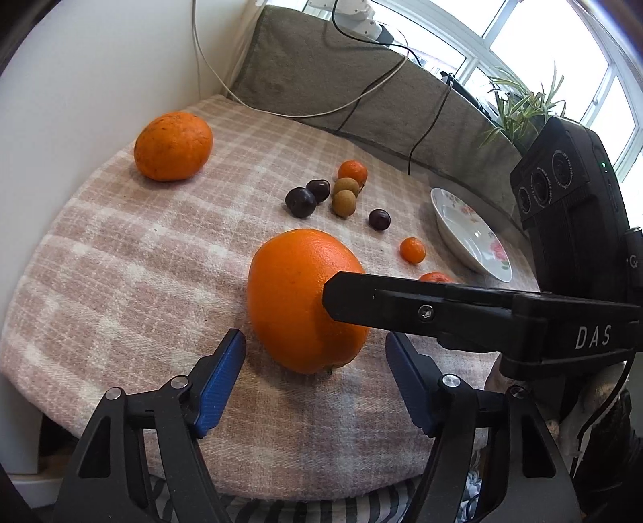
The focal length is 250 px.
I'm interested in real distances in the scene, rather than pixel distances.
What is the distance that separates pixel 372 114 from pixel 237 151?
0.864 ft

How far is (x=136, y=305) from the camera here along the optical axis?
11.1cm

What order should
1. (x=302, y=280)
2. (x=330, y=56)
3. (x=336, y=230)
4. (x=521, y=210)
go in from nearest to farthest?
(x=302, y=280)
(x=521, y=210)
(x=336, y=230)
(x=330, y=56)

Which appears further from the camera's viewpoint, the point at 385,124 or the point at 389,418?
the point at 385,124

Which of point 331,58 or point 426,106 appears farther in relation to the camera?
point 426,106

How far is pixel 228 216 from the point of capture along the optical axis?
18.0cm

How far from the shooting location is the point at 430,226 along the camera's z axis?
1.041 ft

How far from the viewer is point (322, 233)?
4.86 inches

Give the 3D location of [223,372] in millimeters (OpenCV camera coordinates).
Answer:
(-37, 41, 86)

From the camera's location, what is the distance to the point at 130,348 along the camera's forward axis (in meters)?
0.097

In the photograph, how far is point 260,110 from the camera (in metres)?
0.352

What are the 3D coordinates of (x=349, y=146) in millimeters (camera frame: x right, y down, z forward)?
(54, -200, 373)

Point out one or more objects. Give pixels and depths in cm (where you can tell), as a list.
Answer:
- rougher orange (174, 146): 14.8 cm
- large smooth orange (289, 298): 10.0 cm
- flowered plate (454, 225)
- checked cloth (141, 262): 12.6 cm
- grey backrest (322, 73): 31.7 cm

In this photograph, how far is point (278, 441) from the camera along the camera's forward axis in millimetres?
103

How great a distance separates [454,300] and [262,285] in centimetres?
7.7

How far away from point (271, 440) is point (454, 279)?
25.8cm

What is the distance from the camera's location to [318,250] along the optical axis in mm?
111

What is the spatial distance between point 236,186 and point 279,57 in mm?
291
